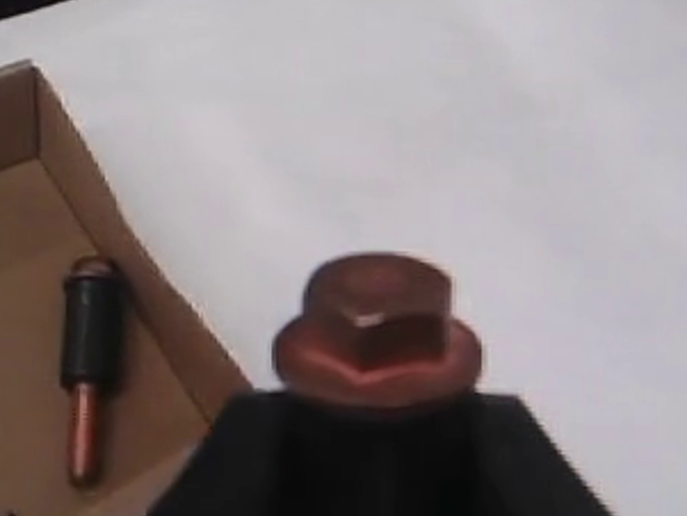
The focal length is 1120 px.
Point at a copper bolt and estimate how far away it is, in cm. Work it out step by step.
Position in the image: (377, 339)
Opposite edges: (284, 331), (469, 331)
Apparent span = 469 - 284 = 185 px
Real span: about 1.8 cm
Depth = focal length * real span / apparent span = 1120 * 1.8 / 185 = 10.9 cm
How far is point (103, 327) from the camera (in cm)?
38.1
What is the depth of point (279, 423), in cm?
10.6
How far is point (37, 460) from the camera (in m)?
0.367
